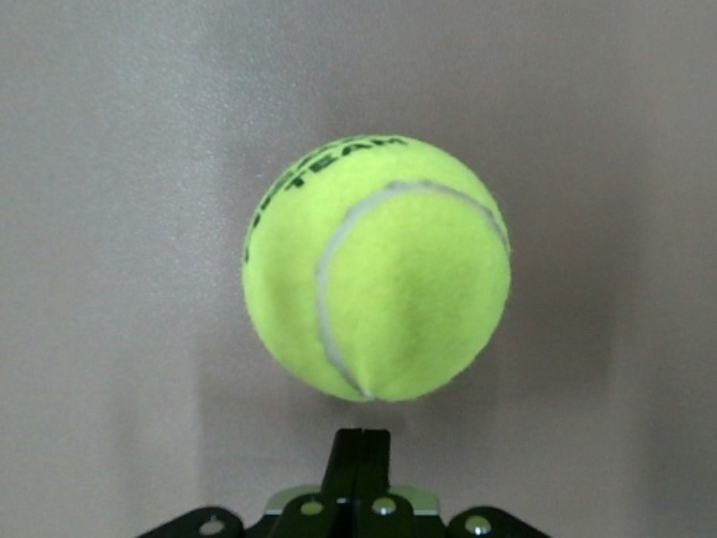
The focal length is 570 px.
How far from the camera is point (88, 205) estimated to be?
6.32 inches

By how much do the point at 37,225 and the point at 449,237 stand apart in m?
0.116

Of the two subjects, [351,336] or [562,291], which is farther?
[562,291]

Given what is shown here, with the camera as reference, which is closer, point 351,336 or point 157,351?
point 351,336

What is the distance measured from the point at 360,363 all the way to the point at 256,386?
2.44 inches

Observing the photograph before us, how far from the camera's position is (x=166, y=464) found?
17.3cm

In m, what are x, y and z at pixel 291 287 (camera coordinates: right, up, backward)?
(-0.013, -0.004, -0.118)

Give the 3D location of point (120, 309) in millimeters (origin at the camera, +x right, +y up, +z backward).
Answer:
(-67, -11, -165)

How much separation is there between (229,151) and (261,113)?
0.014 meters

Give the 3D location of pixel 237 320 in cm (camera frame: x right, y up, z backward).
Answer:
(-3.5, -1.5, -16.8)

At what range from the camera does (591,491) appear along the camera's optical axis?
17.9 centimetres

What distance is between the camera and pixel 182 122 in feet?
0.517

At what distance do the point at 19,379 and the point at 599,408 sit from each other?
0.172m

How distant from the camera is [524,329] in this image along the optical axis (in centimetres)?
17.0

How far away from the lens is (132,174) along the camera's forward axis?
6.27 inches

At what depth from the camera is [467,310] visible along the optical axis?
12.1cm

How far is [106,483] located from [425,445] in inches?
3.73

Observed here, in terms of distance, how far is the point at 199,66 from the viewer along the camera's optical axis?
0.511 feet

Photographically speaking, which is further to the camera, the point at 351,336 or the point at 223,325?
the point at 223,325

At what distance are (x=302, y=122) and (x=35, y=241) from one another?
0.081 meters

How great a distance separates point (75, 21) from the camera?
153 mm
